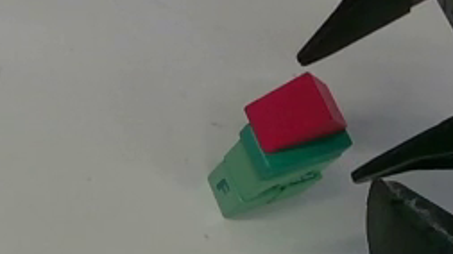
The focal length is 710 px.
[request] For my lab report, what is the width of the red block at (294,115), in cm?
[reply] ~3 cm.
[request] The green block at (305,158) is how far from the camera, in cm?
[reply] ~39 cm.
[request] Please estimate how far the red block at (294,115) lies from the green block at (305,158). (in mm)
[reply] ~30 mm.
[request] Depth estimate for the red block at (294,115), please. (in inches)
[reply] ~15 in.
